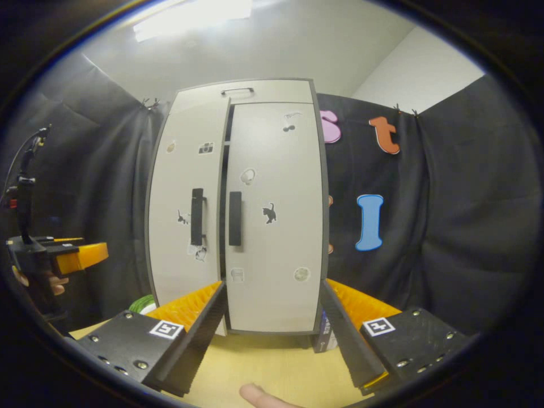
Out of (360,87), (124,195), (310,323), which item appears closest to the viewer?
(310,323)

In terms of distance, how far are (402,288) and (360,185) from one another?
0.815 meters

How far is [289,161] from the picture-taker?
47.9 cm

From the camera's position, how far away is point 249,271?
0.451 m

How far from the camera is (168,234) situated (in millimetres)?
455

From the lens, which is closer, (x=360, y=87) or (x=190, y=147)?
(x=190, y=147)

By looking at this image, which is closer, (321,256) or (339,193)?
(321,256)

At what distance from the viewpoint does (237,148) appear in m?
0.482

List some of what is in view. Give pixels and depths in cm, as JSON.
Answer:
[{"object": "cabinet", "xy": [271, 170], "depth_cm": 47.6}, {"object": "blue box", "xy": [324, 331], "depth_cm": 42.1}]

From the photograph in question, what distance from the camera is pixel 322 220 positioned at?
0.465 meters

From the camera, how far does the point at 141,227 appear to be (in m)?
0.711

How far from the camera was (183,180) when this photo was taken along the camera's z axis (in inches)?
18.33

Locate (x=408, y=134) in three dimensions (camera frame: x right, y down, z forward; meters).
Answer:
(0.842, -0.497, 0.808)

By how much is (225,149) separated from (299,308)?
22.35 inches

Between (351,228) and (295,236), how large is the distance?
48.4 cm

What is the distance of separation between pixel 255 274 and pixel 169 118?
0.637 meters

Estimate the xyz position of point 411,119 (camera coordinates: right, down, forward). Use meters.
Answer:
(0.918, -0.640, 0.815)

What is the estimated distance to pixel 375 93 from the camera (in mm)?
1371
